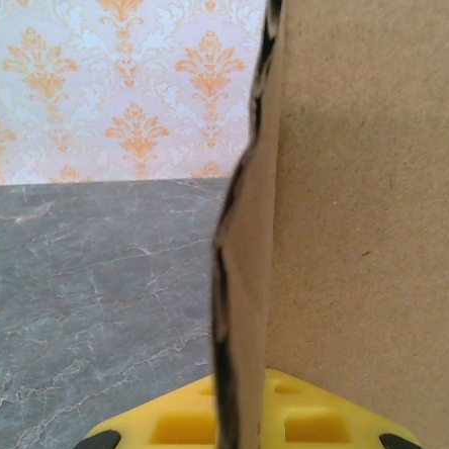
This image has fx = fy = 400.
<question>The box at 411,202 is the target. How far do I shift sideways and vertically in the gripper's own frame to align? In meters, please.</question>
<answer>0.038 meters to the right / 0.040 meters up</answer>
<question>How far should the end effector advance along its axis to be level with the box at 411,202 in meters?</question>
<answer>around 0.021 meters</answer>
